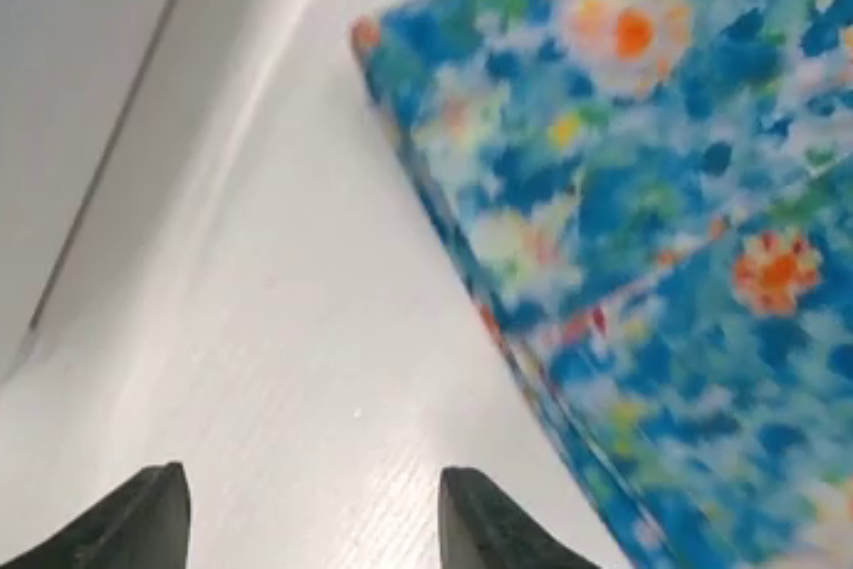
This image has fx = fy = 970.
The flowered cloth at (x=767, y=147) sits 20.7 cm from the gripper's fingertips.
